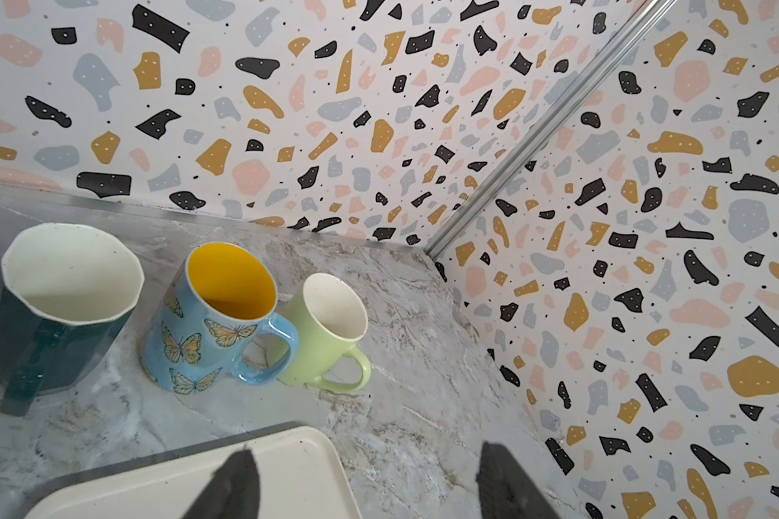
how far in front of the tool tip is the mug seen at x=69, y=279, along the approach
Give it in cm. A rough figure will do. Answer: 23
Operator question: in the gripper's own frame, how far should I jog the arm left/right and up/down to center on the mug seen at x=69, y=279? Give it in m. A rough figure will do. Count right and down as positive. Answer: (-0.23, 0.10)
